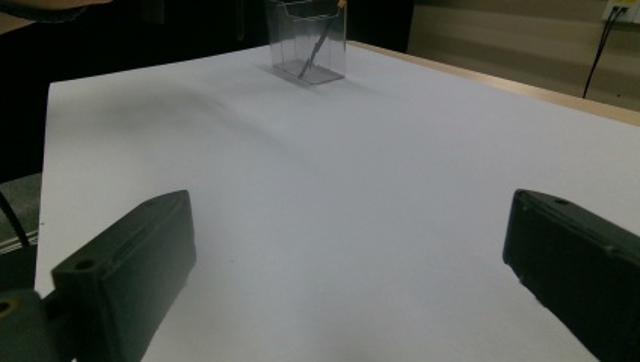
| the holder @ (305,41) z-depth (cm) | 43 |
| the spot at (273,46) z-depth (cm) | 51 |
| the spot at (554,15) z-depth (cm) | 123 |
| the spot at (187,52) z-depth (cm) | 88 |
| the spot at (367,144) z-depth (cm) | 32 |
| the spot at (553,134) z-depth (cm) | 32 |
